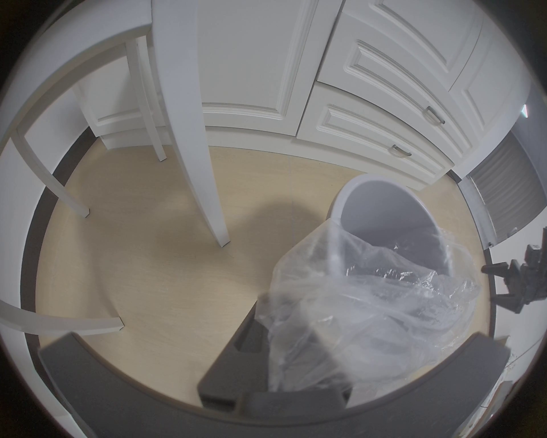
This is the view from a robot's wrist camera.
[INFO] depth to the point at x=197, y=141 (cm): 10.2
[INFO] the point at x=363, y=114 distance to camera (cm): 32.8
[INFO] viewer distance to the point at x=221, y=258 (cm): 31.4
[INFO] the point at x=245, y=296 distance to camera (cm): 28.7
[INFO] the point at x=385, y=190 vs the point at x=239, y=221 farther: point at x=239, y=221
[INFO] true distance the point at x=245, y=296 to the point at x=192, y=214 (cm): 23.7
